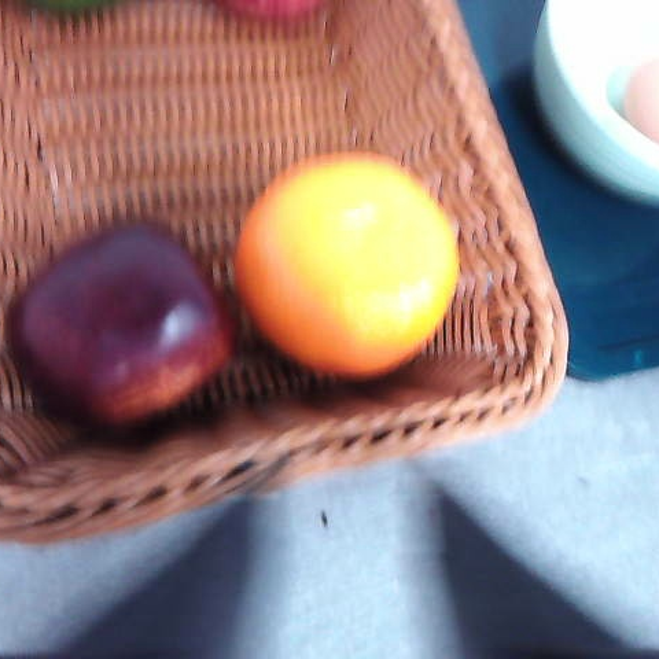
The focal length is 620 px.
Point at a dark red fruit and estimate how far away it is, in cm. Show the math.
Location: (121, 323)
Endpoints: (38, 383), (200, 274)
Size in pixels = sqrt((200 - 38)^2 + (383 - 274)^2) = 195 px
Real size: about 5.4 cm
Depth = focal length * real size / size in pixels = 620 * 5.4 / 195 = 17.2 cm
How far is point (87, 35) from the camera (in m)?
0.263
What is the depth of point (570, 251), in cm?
29.4
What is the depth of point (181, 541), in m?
0.222
